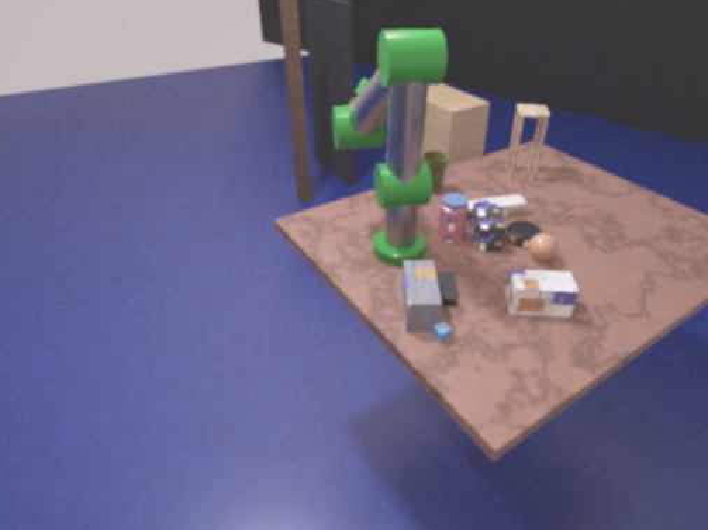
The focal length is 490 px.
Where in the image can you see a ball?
[542, 248]

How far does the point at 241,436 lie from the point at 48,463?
22.69 inches

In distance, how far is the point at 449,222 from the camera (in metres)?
1.185

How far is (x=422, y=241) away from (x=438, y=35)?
47.3 cm

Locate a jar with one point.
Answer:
(453, 218)

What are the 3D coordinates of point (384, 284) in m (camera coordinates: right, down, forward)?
(0.071, 0.043, 1.104)

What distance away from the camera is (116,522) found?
1477 millimetres

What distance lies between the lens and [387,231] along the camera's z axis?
3.751ft

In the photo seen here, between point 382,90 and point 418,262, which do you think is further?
point 418,262

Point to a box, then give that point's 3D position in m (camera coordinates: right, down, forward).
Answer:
(446, 288), at (0.202, 0.051, 1.056)

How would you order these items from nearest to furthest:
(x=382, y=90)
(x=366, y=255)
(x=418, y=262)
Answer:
(x=382, y=90), (x=418, y=262), (x=366, y=255)

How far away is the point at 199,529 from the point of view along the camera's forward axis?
4.756 feet

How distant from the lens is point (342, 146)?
1.141 metres

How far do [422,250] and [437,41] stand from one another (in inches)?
18.51

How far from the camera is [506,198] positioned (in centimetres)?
133.1

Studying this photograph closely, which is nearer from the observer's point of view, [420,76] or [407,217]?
[420,76]

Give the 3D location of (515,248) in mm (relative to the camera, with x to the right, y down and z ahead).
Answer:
(408, -43, 1208)

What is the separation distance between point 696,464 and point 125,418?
6.167 feet

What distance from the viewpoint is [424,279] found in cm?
99.8

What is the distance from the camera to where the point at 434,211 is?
135.6 cm

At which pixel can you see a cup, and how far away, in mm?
(435,167), 1372 mm
